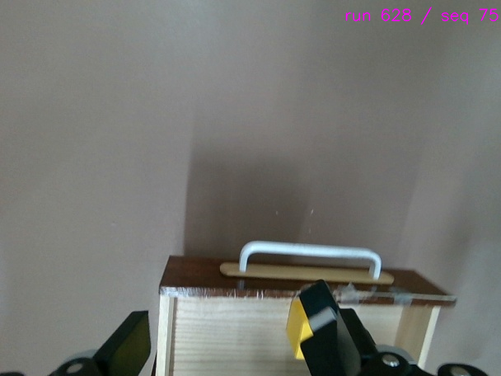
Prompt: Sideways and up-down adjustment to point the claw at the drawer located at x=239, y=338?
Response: Left: 2.0cm / down: 14.2cm

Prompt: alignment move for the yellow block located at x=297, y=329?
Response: Right: 4.3cm / down: 8.7cm

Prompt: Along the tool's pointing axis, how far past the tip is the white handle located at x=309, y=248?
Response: 19.1cm

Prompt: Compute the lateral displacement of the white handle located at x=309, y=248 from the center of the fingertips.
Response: Right: 6.1cm

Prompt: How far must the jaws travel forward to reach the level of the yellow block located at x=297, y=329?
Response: 14.2cm

